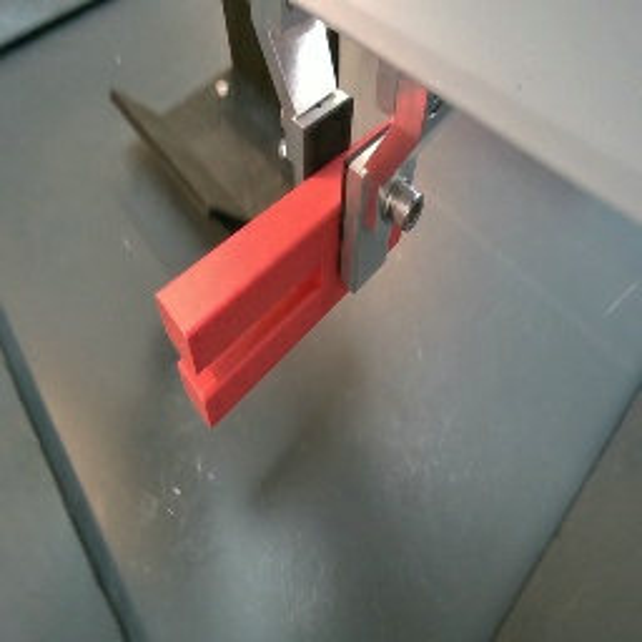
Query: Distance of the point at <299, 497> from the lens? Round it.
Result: ~19 cm
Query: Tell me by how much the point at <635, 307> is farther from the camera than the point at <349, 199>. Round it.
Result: ~10 cm
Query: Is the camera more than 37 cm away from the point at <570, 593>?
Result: no
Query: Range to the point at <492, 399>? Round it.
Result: ~21 cm
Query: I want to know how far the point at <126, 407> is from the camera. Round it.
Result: ~21 cm
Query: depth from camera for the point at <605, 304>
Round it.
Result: ~23 cm
